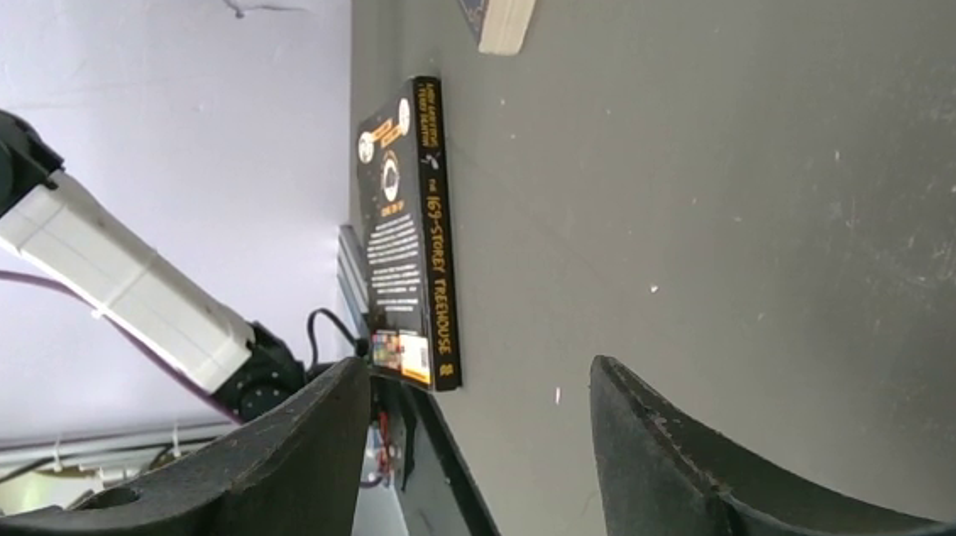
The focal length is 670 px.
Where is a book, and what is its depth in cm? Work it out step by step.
Location: (400, 142)
Endpoints: (396, 97), (417, 383)
Size in the image = sqrt((417 - 396)^2 + (383 - 97)^2) = 287 px
Physical size: about 19.2 cm
Distance from the camera = focal length * physical size / size in the image = 670 * 19.2 / 287 = 44.8 cm
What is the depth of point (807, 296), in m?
0.16
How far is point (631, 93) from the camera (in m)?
0.22
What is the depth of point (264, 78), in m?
0.76
